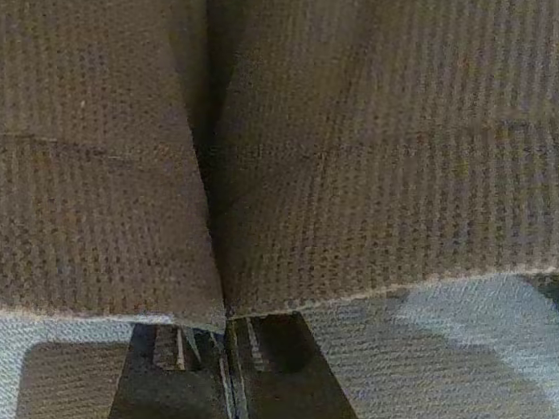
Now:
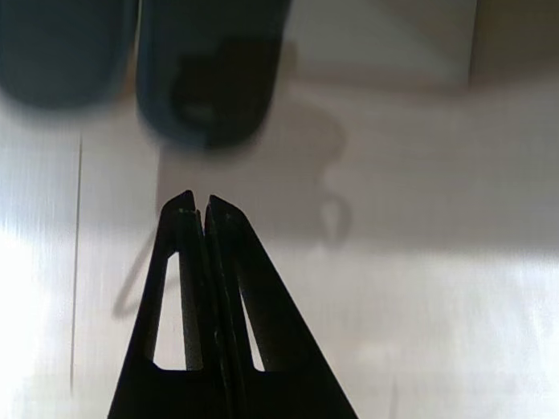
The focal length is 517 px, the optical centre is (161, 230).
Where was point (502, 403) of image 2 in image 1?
out of view
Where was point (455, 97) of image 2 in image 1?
out of view
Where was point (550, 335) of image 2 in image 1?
out of view
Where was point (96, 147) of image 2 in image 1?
out of view
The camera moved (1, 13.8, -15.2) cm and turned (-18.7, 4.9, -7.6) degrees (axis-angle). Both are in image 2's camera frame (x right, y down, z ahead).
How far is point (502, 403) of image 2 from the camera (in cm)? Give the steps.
Match in image 1: out of view, so can't triangulate
Depth by eye ≈ 47.5 cm
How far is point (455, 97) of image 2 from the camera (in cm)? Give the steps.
Match in image 1: out of view, so can't triangulate
Depth by eye ≈ 42.8 cm
